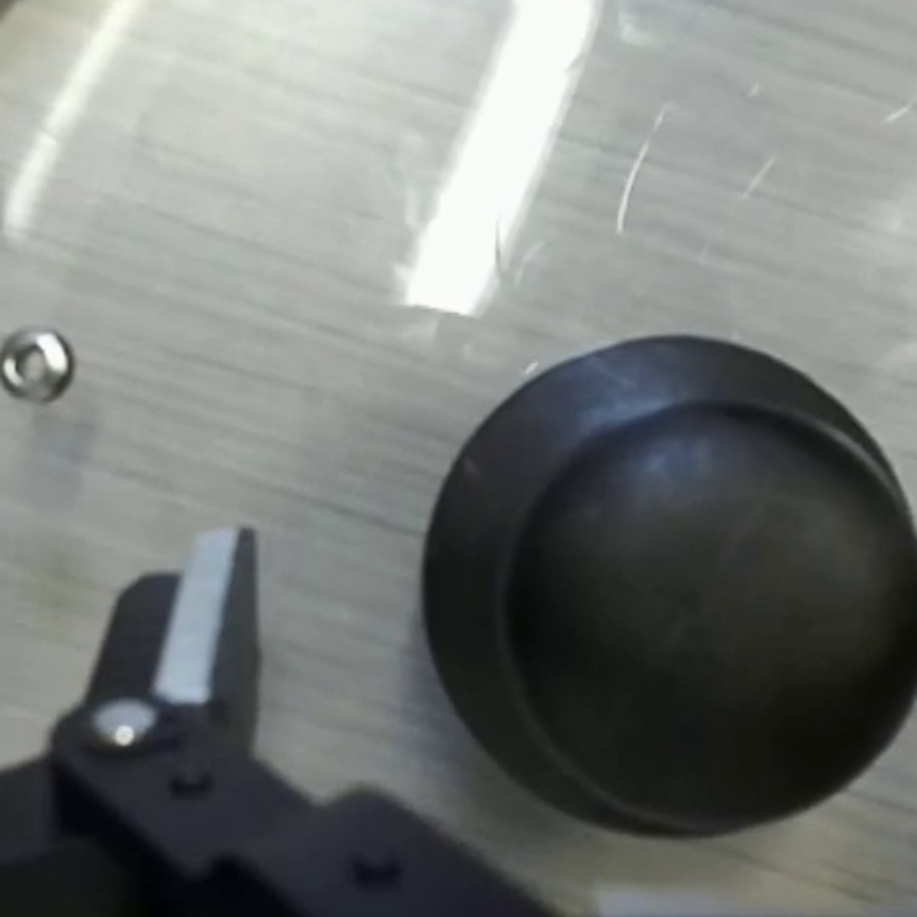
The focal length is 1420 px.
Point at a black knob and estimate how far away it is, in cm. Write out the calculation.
Position in the image: (673, 579)
Endpoints: (590, 355), (755, 822)
Size in pixels = sqrt((755 - 590)^2 + (822 - 355)^2) = 495 px
Actual size: about 5.6 cm
Distance = focal length * actual size / size in pixels = 1420 * 5.6 / 495 = 16.1 cm
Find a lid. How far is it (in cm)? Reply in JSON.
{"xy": [517, 45], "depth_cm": 21.1}
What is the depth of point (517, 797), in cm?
20.5
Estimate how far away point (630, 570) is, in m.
0.155
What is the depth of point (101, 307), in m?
0.205
